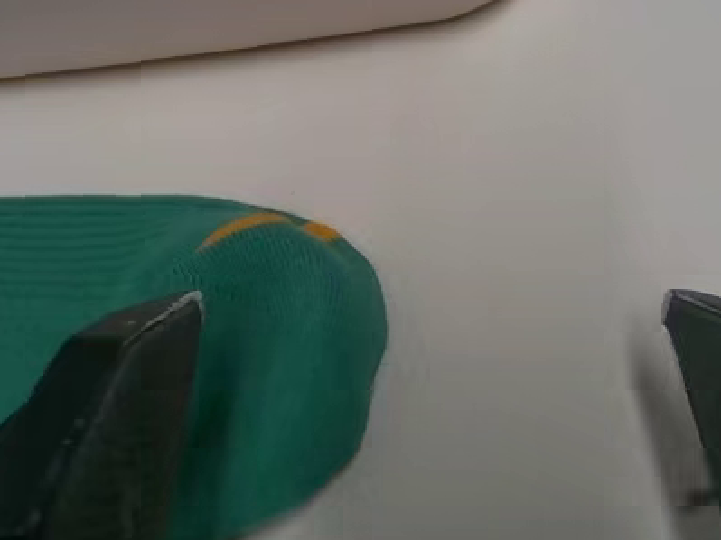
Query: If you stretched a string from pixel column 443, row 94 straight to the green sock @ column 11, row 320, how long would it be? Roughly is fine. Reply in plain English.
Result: From pixel column 443, row 94 to the green sock @ column 11, row 320 it is 11 centimetres.
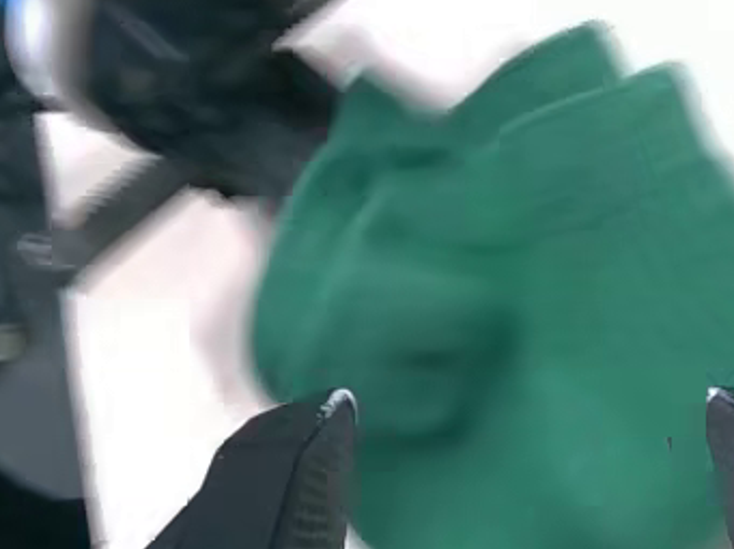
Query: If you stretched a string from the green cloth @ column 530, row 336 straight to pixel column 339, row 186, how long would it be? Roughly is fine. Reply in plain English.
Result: From the green cloth @ column 530, row 336 to pixel column 339, row 186 it is 5 centimetres.
